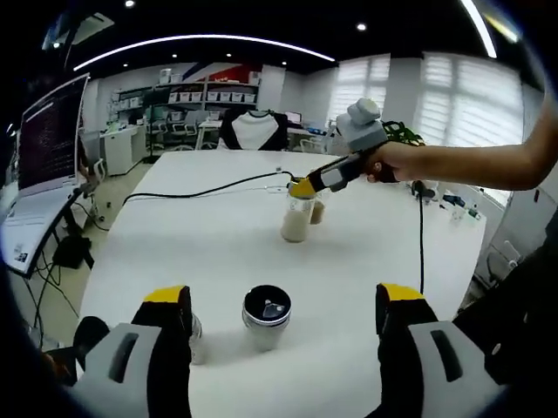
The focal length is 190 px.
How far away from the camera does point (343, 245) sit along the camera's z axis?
382 mm

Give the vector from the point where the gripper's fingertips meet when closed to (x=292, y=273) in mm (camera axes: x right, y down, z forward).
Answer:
(15, 60, 167)

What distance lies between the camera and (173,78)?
10.457ft

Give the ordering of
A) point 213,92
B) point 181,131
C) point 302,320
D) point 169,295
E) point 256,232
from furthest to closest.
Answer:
point 213,92, point 181,131, point 256,232, point 302,320, point 169,295

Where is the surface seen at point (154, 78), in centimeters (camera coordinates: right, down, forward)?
(-337.5, -333.5, 293.2)

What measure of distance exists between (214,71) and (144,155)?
2.819m

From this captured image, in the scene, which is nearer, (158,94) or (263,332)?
(263,332)

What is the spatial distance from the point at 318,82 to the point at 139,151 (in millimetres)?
4605

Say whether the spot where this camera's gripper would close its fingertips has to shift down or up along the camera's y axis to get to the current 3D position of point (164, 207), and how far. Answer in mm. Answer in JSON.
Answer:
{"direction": "up", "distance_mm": 50}

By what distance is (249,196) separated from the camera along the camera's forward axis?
523mm

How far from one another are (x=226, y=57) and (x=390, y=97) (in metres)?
4.145

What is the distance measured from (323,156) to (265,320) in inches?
49.22

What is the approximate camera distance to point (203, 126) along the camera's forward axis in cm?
261.5

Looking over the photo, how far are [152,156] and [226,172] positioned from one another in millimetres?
3448

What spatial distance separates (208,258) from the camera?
290 mm

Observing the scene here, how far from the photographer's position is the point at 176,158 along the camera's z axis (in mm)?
768

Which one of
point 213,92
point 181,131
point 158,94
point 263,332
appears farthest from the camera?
point 213,92

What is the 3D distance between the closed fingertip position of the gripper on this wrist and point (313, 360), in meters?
0.144

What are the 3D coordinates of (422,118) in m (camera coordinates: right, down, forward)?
(1.936, -1.249, 1.817)

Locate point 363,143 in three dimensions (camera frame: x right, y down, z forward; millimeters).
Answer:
(113, -93, 237)

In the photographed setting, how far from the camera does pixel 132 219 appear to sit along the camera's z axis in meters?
0.328

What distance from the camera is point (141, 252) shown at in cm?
25.4

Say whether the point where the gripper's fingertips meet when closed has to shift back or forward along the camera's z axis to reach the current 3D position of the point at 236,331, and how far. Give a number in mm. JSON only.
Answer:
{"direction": "forward", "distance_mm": 62}

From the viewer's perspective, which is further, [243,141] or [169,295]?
[243,141]

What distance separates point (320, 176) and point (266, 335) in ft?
0.744

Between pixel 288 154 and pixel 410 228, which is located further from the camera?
pixel 288 154

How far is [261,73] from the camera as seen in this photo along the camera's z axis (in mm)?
3981
